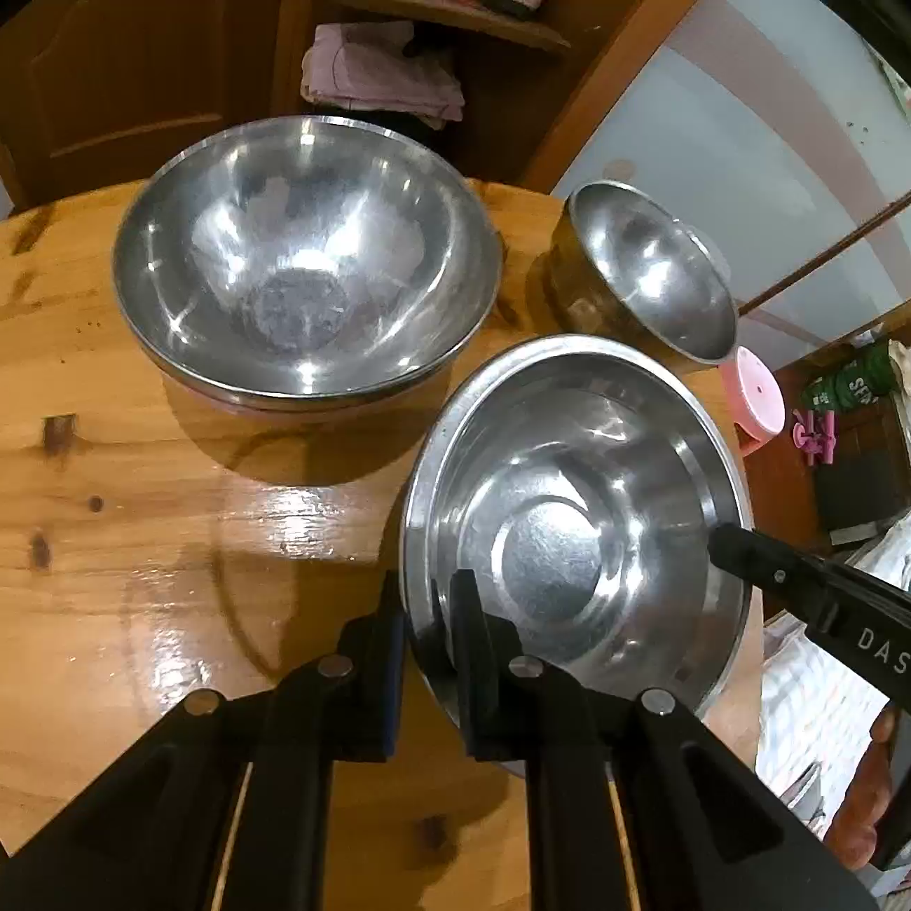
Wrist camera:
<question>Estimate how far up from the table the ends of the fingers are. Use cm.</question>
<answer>about 3.0 centimeters</answer>
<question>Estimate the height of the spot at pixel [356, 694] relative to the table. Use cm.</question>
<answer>about 7.8 centimeters</answer>
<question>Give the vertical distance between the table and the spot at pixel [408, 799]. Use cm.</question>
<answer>about 0.0 centimeters</answer>
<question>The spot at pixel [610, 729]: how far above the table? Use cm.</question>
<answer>about 9.7 centimeters</answer>
